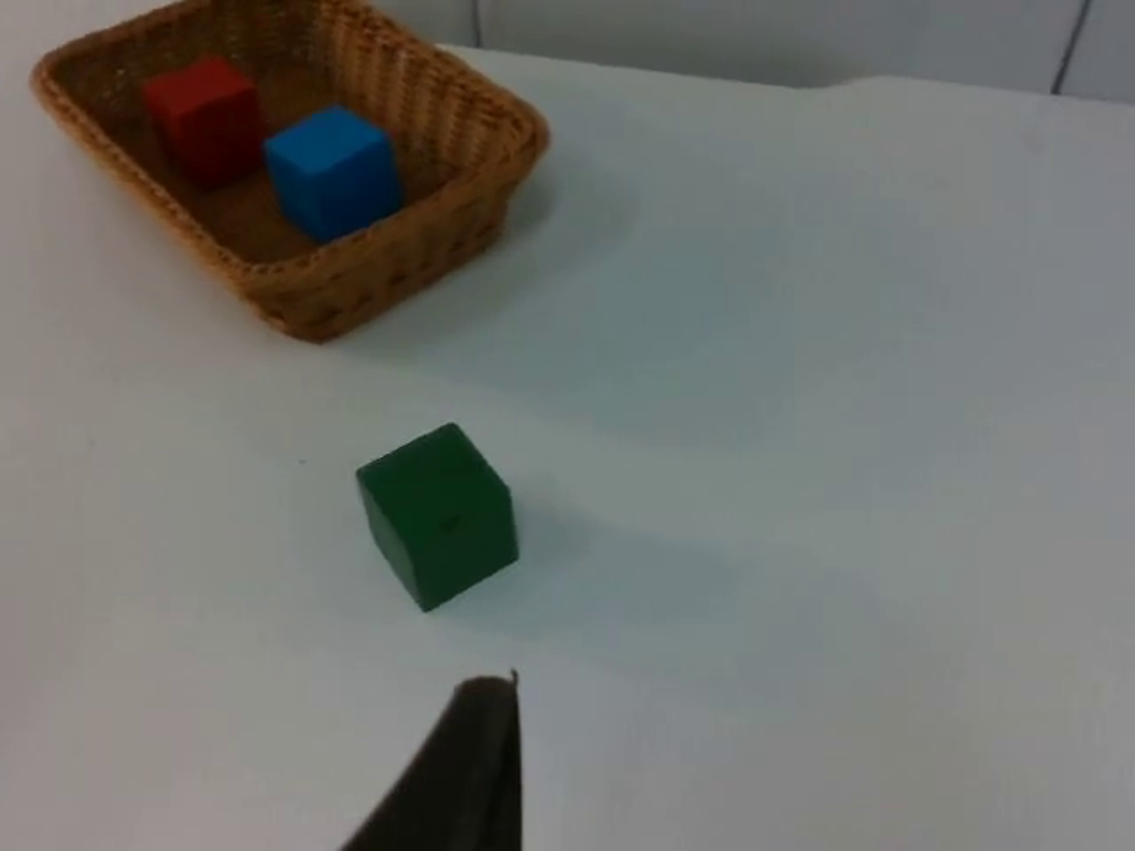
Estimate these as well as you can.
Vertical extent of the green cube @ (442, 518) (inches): 2.0
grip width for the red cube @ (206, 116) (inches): 2.4
